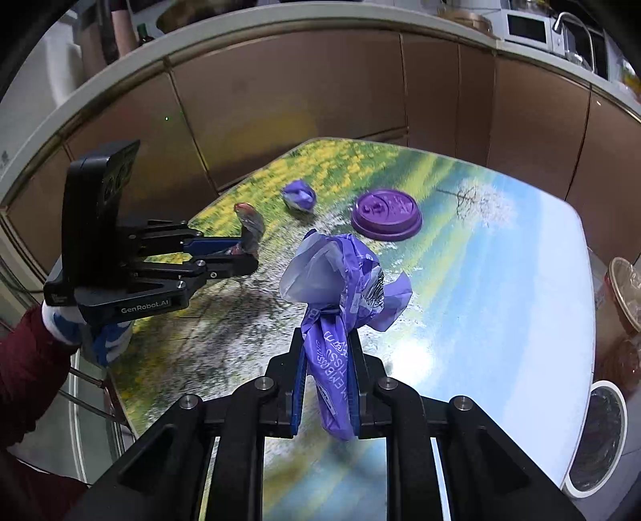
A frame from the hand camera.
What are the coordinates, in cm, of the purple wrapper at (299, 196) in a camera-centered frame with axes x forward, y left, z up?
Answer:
[29.2, 3.2, 9.4]
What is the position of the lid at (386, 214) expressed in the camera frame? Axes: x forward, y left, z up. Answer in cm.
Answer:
[26.6, -6.7, 6.6]
